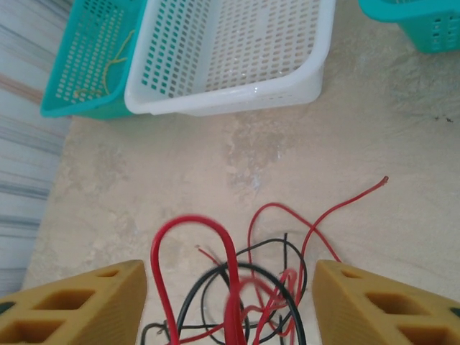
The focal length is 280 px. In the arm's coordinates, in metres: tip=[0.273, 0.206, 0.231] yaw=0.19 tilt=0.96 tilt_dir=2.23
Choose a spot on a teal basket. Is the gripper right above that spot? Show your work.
Teal basket: at (436, 36)
Spot straight below the gripper: (359, 274)
Gap right in the picture ≈ 0.099 m
Gap up in the picture ≈ 0.188 m
Picture right, in the arm's axes = (cos(yaw), sin(yaw)) = (cos(0.19), sin(0.19)) = (0.982, 0.189)
Picture up, in the arm's axes = (-sin(yaw), cos(yaw)) = (-0.189, 0.982)
Move = gap right × picture right + gap up × picture up = 0.099 × (0.982, 0.189) + 0.188 × (-0.189, 0.982) = (0.062, 0.203) m
New position = tip + move = (0.273, 0.206) + (0.062, 0.203) = (0.335, 0.409) m
Distance to move = √(0.062² + 0.203²) = 0.212 m
Lined up (within 0.02 m)? 0.212 ≥ 0.02, so no
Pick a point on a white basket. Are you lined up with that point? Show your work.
White basket: at (211, 57)
Spot straight below the gripper: (359, 274)
Gap right in the picture ≈ -0.164 m
Gap up in the picture ≈ 0.322 m
Picture right, in the arm's axes = (cos(yaw), sin(yaw)) = (cos(0.19), sin(0.19)) = (0.982, 0.189)
Picture up, in the arm's axes = (-sin(yaw), cos(yaw)) = (-0.189, 0.982)
Move = gap right × picture right + gap up × picture up = -0.164 × (0.982, 0.189) + 0.322 × (-0.189, 0.982) = (-0.222, 0.285) m
New position = tip + move = (0.273, 0.206) + (-0.222, 0.285) = (0.051, 0.491) m
Distance to move = √((-0.222)² + 0.285²) = 0.361 m
Lined up (within 0.02 m)? 0.361 ≥ 0.02, so no
